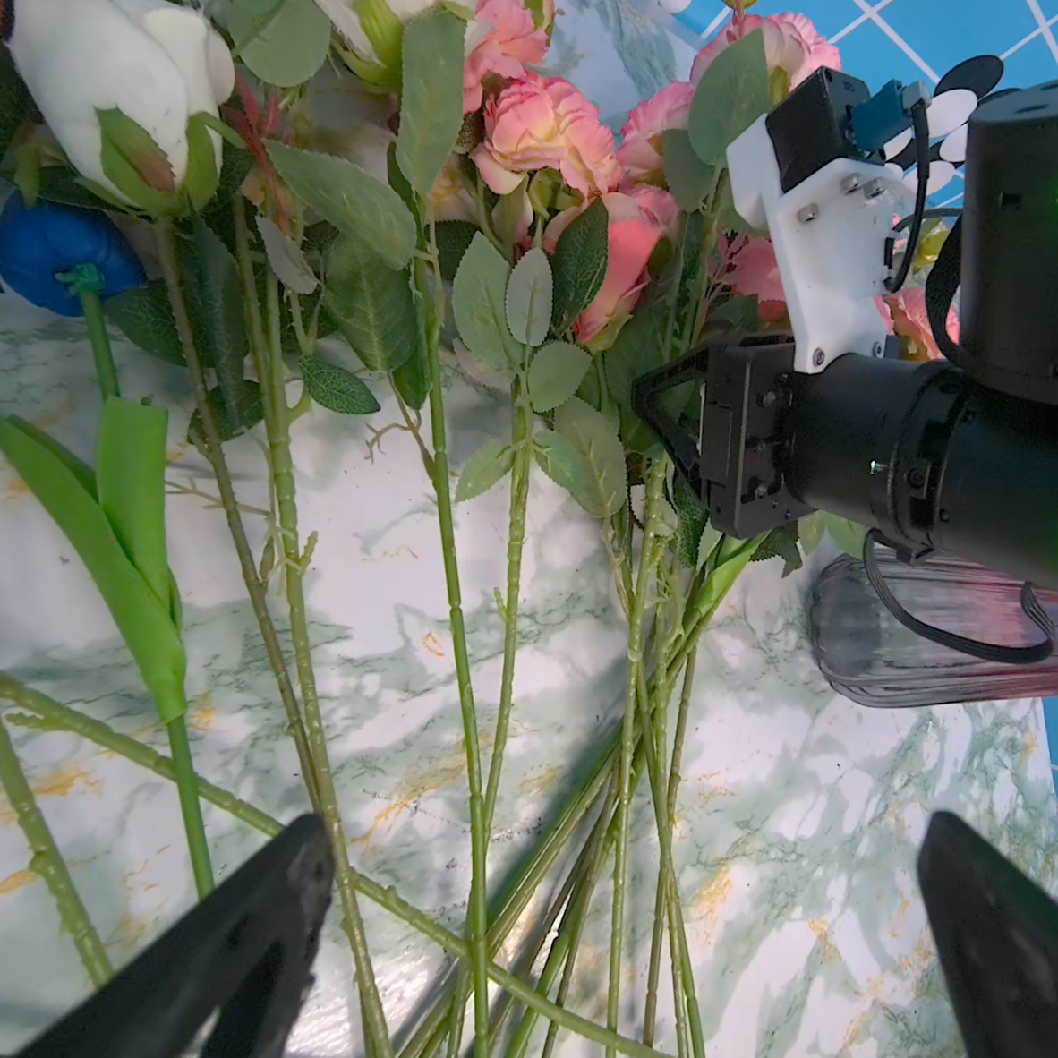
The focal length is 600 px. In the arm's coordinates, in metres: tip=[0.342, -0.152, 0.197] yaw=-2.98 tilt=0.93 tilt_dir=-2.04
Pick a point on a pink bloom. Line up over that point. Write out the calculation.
Pink bloom: pixel (660, 117)
Spot straight below the gripper: (328, 735)
Error right in the picture ≈ 0.115 m
Error up in the picture ≈ 0.281 m
Picture right, in the arm's axes = (cos(yaw), sin(yaw)) = (cos(-2.98), sin(-2.98)) = (-0.987, -0.161)
Picture up, in the arm's axes = (-sin(yaw), cos(yaw)) = (0.161, -0.987)
Move = error right × picture right + error up × picture up = 0.115 × (-0.987, -0.161) + 0.281 × (0.161, -0.987) = (-0.068, -0.296) m
Goal = tip + move = (0.342, -0.152) + (-0.068, -0.296) = (0.274, -0.448) m
Distance to move = √((-0.068)² + (-0.296)²) = 0.304 m
Already lined up (within 0.02 m)? 0.304 ≥ 0.02, so no
